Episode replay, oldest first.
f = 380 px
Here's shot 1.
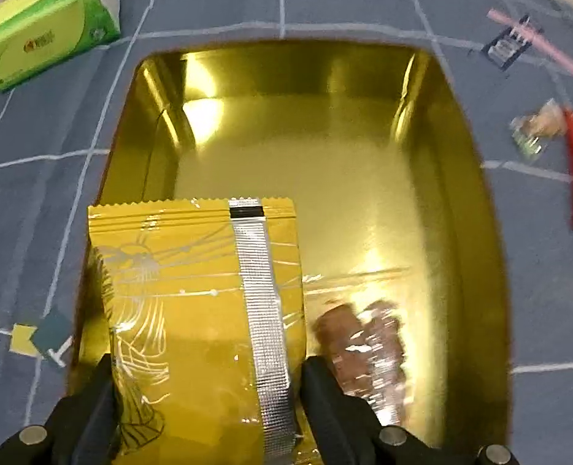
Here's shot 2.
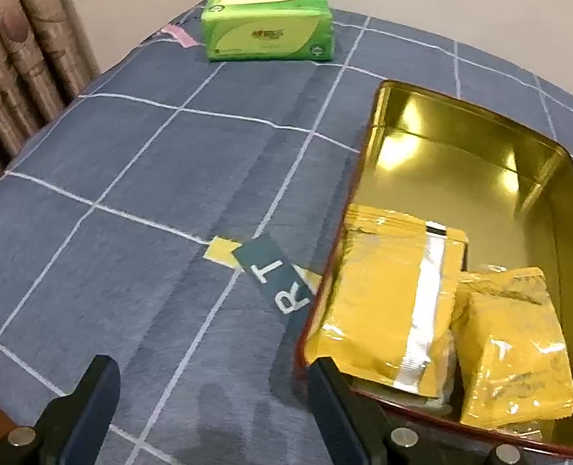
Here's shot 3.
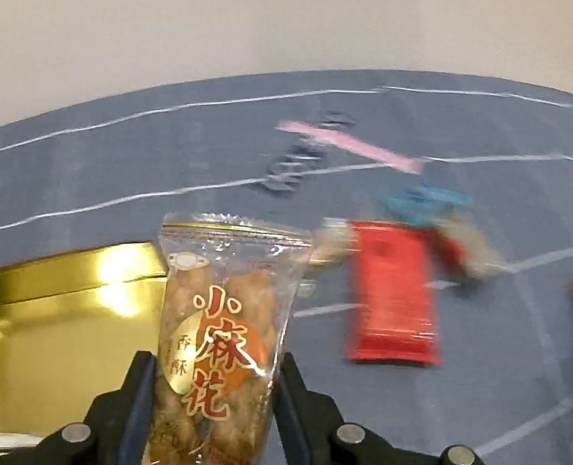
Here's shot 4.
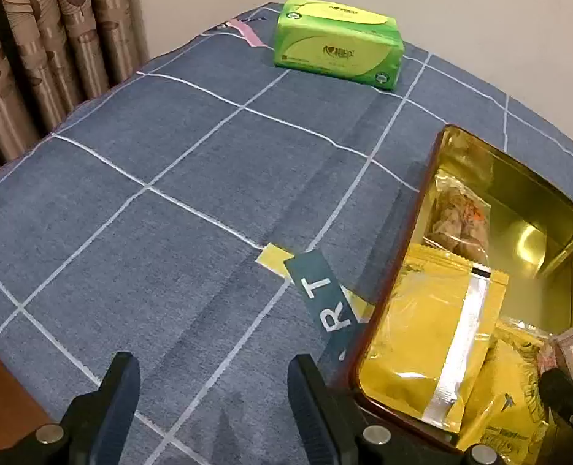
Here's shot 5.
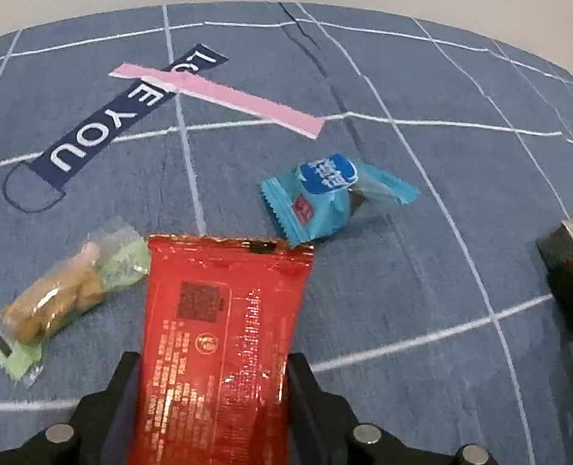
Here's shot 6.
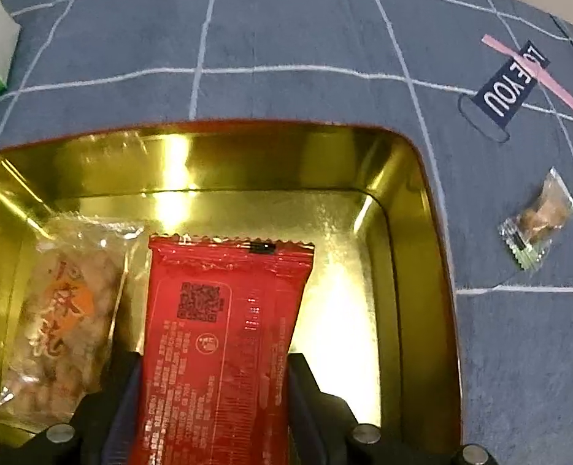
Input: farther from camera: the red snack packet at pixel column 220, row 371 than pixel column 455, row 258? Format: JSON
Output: {"estimate": false}
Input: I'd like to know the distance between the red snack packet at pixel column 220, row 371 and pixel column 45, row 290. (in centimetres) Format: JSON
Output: {"estimate_cm": 7.7}
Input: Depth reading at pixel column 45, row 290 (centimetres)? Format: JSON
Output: {"estimate_cm": 12.3}
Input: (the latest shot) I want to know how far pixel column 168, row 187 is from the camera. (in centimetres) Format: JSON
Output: {"estimate_cm": 16.0}
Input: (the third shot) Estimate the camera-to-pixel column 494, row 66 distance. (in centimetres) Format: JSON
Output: {"estimate_cm": 47.4}
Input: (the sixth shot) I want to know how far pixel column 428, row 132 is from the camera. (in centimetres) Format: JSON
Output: {"estimate_cm": 19.2}
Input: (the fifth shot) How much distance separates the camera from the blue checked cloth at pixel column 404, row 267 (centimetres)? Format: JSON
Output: {"estimate_cm": 16.0}
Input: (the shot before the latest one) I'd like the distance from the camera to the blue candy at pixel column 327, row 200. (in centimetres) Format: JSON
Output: {"estimate_cm": 14.0}
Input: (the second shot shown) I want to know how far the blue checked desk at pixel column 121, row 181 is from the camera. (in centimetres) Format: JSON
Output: {"estimate_cm": 27.0}
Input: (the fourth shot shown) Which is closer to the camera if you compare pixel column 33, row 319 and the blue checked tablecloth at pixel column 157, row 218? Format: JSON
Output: {"estimate": "pixel column 33, row 319"}
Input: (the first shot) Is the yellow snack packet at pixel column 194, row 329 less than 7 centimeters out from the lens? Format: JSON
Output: {"estimate": false}
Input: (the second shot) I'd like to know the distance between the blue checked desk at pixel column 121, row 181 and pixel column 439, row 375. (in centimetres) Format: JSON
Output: {"estimate_cm": 25.3}
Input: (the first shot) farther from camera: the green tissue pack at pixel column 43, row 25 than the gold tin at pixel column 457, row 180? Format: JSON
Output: {"estimate": true}
